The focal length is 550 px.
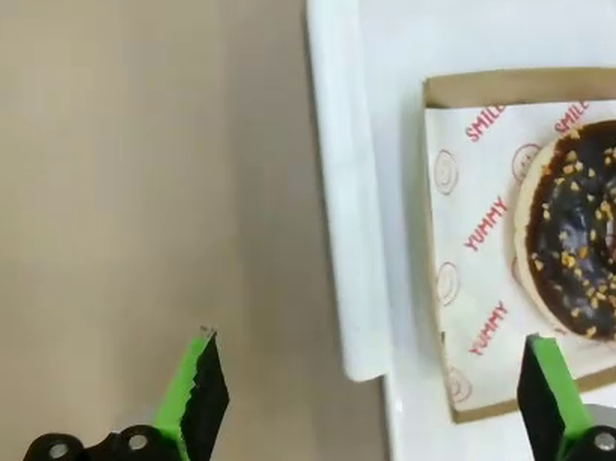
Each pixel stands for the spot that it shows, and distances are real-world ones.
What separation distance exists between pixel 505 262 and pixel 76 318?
0.18 m

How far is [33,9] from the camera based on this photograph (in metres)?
0.20

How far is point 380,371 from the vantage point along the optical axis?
19.7 centimetres

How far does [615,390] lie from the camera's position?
0.24 metres

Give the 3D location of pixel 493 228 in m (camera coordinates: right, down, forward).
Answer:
(0.077, 0.000, 0.217)

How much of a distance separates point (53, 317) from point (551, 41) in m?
0.24

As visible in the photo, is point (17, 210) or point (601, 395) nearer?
point (17, 210)

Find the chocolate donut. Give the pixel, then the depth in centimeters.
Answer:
(612, 229), 19.1 centimeters

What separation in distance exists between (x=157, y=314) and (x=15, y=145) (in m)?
0.09

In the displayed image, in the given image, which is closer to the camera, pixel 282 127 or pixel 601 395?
pixel 282 127

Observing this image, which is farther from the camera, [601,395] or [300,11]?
[601,395]

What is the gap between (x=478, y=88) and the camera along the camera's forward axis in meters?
0.19

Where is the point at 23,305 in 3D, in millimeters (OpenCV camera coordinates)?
(-120, 32, 207)

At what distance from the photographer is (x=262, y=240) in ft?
0.70

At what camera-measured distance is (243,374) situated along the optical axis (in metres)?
0.22

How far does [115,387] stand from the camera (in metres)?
0.21

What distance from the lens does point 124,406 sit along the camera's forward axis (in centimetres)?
21.6

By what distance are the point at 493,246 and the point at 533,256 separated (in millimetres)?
26
